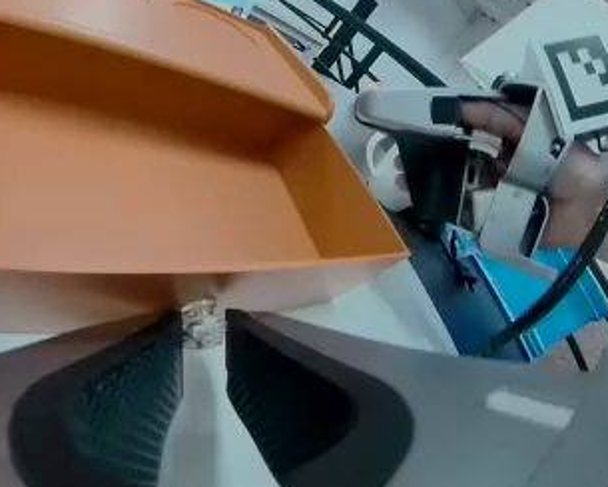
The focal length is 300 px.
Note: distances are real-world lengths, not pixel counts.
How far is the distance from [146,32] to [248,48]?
94 millimetres

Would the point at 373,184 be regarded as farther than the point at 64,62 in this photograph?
Yes

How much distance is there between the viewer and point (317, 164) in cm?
22.1

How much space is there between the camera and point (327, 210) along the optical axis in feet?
0.720

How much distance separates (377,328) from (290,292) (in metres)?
0.110

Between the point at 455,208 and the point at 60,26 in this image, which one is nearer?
the point at 60,26

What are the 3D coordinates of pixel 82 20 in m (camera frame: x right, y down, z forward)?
(-0.097, -0.101, 0.087)

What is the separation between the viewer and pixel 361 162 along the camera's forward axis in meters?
0.390

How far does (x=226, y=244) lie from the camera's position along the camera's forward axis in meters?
0.171

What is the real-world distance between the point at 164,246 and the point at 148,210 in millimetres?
22

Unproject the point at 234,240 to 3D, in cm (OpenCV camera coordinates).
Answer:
(-4.0, -0.1, 17.7)

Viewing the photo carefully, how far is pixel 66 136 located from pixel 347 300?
213 mm

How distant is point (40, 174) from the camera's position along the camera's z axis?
0.103 metres

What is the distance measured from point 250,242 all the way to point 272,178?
0.069m

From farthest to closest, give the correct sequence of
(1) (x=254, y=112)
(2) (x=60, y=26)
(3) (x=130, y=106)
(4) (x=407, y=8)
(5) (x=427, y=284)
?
(4) (x=407, y=8) → (5) (x=427, y=284) → (1) (x=254, y=112) → (3) (x=130, y=106) → (2) (x=60, y=26)

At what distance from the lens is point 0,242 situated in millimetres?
82

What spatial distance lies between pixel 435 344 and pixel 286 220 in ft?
0.595

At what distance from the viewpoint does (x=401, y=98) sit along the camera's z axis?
214mm

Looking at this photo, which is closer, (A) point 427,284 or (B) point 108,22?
(B) point 108,22

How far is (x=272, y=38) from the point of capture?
0.782 ft

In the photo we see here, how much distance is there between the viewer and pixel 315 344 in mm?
87

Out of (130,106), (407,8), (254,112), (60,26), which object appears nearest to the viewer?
(60,26)

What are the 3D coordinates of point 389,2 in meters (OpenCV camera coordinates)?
(1.473, -3.249, 3.564)
